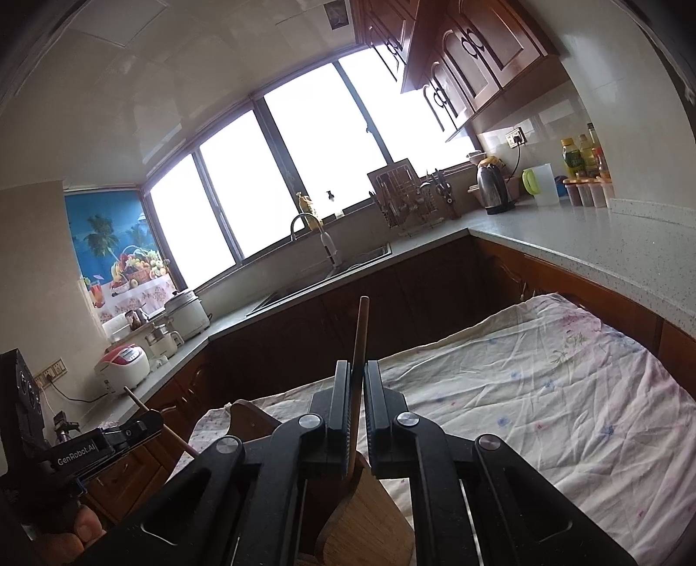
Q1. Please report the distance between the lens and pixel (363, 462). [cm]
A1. about 13.8 cm

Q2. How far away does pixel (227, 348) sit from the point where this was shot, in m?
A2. about 1.335 m

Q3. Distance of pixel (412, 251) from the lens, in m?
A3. about 1.088 m

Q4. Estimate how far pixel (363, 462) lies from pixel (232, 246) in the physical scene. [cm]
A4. about 211.1 cm

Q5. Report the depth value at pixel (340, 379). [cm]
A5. about 10.3 cm

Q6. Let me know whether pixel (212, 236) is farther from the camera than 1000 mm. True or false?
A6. true

